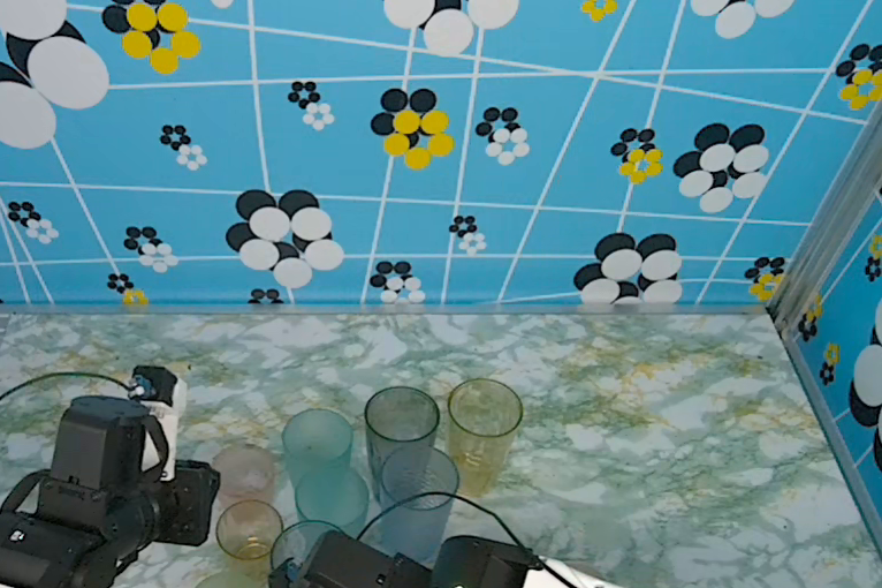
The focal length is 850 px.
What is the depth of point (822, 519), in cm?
102.0
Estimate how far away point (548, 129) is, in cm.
105.1
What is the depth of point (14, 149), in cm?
107.3
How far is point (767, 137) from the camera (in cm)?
105.5
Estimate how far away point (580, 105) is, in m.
1.030
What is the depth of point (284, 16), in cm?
94.4
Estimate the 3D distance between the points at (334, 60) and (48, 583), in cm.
69.7
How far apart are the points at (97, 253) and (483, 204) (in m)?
0.540
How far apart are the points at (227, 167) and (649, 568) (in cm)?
71.2
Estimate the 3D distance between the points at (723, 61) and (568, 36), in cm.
18.7
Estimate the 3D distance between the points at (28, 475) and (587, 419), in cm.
75.6
